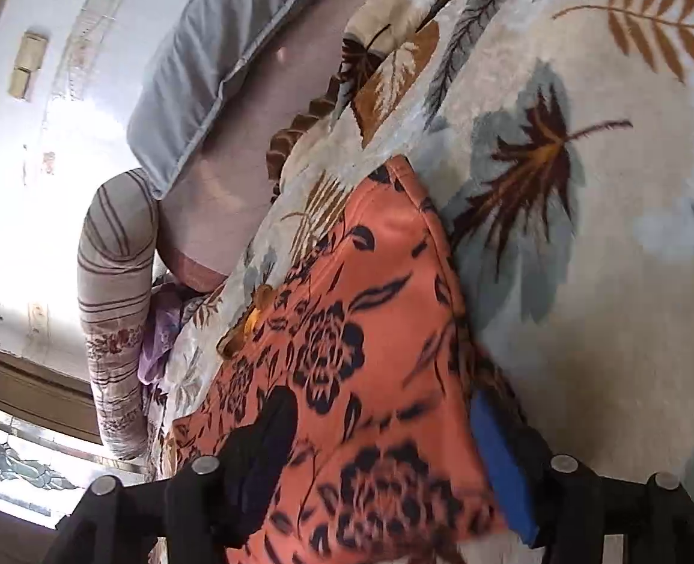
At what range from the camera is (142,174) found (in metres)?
0.653

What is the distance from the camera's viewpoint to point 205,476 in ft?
0.235

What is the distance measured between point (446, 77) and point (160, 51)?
37.0cm

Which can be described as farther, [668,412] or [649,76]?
[649,76]

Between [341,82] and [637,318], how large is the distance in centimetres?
40.5

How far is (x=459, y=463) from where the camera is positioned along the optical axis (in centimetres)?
13.3

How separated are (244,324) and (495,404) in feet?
1.207

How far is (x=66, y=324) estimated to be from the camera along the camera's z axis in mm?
1050

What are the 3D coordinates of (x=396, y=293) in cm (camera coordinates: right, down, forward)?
(2.8, 0.7, 20.8)

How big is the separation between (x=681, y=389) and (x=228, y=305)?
570 millimetres

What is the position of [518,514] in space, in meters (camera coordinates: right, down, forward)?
(0.037, 0.052, 0.064)

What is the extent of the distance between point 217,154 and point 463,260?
45.3 centimetres

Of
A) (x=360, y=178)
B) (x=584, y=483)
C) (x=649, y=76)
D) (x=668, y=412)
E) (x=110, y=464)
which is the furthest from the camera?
(x=110, y=464)

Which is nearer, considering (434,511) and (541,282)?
(434,511)

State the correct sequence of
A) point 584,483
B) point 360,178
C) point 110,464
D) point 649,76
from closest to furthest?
1. point 584,483
2. point 649,76
3. point 360,178
4. point 110,464

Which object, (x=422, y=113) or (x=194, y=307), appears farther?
(x=194, y=307)

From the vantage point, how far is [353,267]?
0.252m

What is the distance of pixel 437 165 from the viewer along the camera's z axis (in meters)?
0.247

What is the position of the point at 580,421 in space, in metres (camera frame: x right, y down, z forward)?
(0.092, 0.056, 0.118)

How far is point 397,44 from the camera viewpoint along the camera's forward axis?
369 mm

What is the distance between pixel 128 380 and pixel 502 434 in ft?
2.619

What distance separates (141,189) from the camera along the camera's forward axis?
0.599m

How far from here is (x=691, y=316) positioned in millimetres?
90
